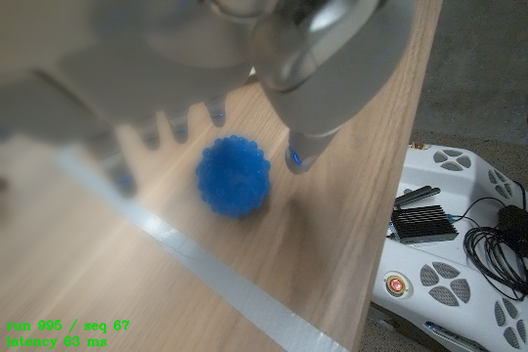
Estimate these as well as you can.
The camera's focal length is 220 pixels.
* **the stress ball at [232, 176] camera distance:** 157 mm
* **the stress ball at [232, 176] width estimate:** 56 mm
